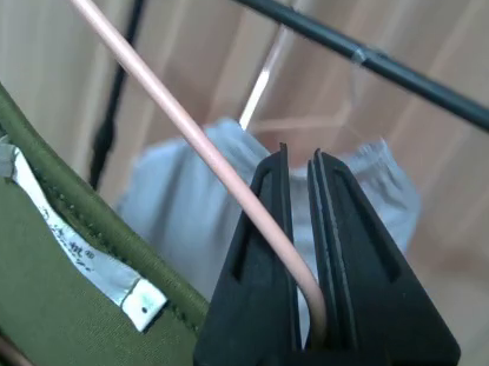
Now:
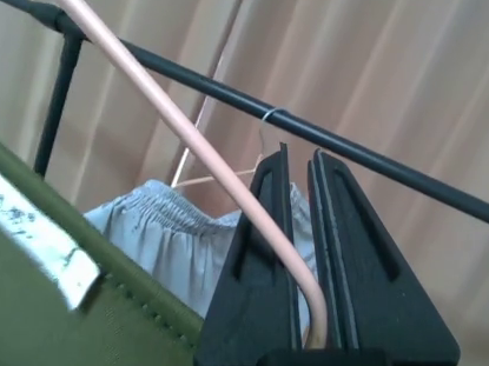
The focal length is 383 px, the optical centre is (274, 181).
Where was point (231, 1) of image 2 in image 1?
out of view
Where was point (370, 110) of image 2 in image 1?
[475, 44]
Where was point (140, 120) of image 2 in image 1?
[211, 54]
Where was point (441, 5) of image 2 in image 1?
out of view
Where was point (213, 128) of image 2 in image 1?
[289, 64]
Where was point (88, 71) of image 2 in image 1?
out of view
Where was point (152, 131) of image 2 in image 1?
[223, 66]
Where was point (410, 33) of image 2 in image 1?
out of view
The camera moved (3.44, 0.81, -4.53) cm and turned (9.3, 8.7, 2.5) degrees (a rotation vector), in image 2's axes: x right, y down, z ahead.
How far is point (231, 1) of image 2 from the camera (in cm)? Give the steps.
Match in image 1: out of view, so can't triangulate
Depth: about 70.4 cm
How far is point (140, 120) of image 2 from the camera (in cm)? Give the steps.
Match in image 1: (211, 54)
Lens distortion: small
Without the rotation = (211, 54) rotated by (-9.3, -8.7, -2.5) degrees = (149, 121)
Disparity in x = 149 - 140 = 9 px, too small to triangulate
Depth: about 80.6 cm
